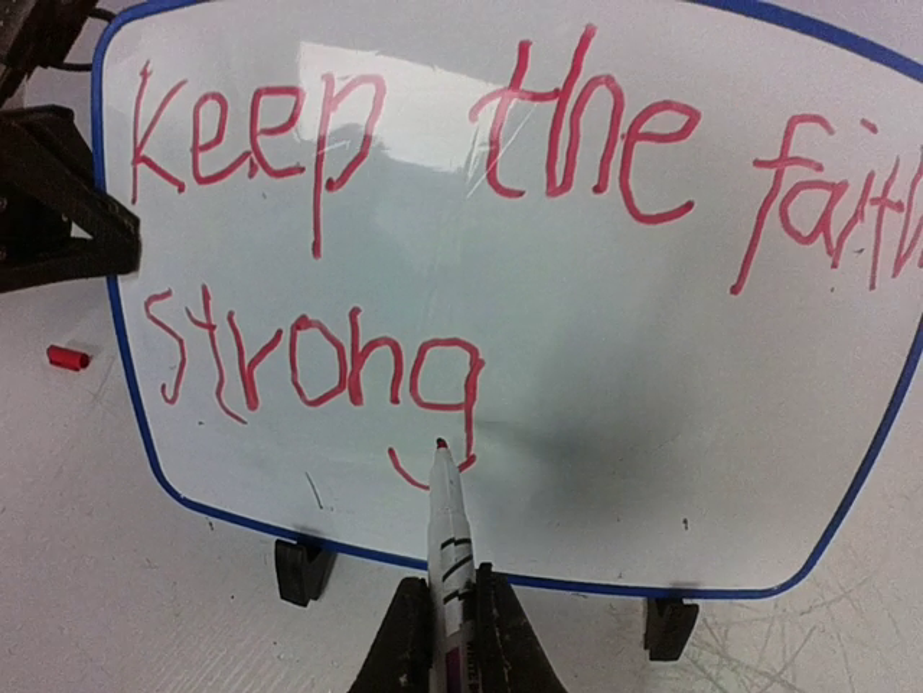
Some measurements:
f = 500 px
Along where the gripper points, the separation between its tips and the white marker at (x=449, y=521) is 1.8 centimeters.
